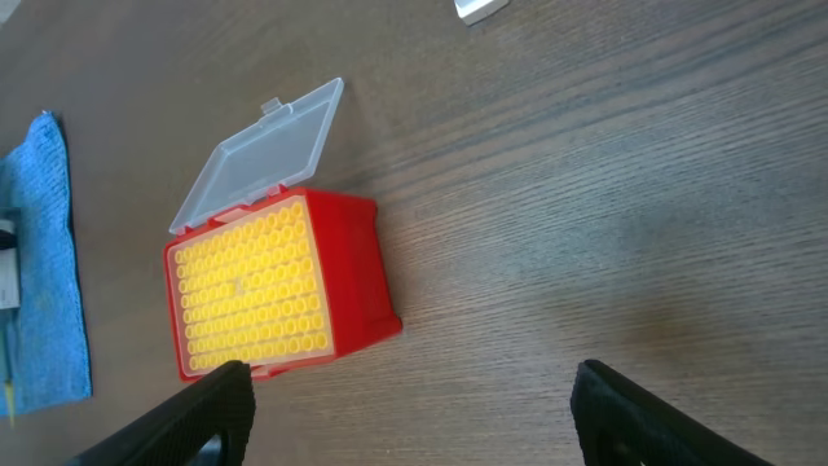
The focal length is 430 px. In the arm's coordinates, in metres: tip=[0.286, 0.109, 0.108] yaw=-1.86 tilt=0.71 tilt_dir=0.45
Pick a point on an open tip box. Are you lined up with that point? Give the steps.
Open tip box: pixel (280, 291)
Going straight down, the gripper lands at: (543, 303)
Gap right in the picture: about -0.115 m
Gap up in the picture: about 0.002 m
Picture right, in the arm's axes = (cos(yaw), sin(yaw)) = (cos(-1.86), sin(-1.86)) = (-0.285, -0.958)
Picture up, in the arm's axes = (-sin(yaw), cos(yaw)) = (0.958, -0.285)
Move = gap right * picture right + gap up * picture up = -0.115 * (-0.285, -0.958) + 0.002 * (0.958, -0.285) = (0.035, 0.110) m
Target = tip + move = (0.286, 0.109) + (0.035, 0.110) = (0.321, 0.219) m
Length of the move = sqrt(0.035^2 + 0.110^2) = 0.115 m
Lined up (within 0.02 m)? 0.115 >= 0.02, so no
